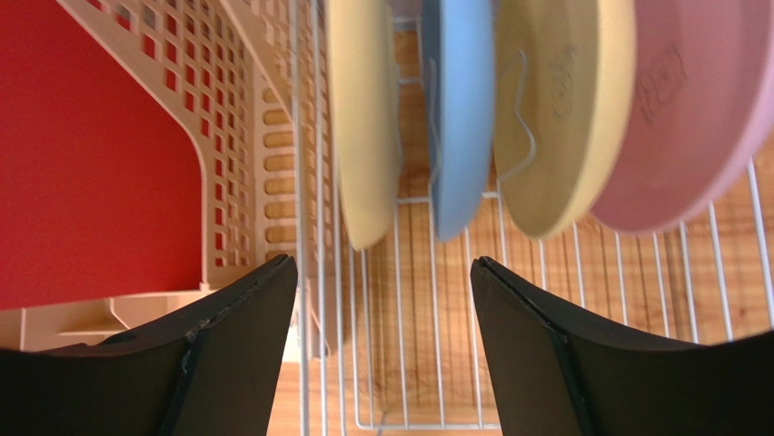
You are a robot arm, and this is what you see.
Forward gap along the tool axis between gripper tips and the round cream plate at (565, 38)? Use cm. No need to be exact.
About 16 cm
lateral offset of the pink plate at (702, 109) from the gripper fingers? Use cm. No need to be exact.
18 cm right
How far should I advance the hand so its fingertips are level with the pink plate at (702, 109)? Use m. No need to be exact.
About 0.10 m
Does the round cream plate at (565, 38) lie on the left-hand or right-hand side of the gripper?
Right
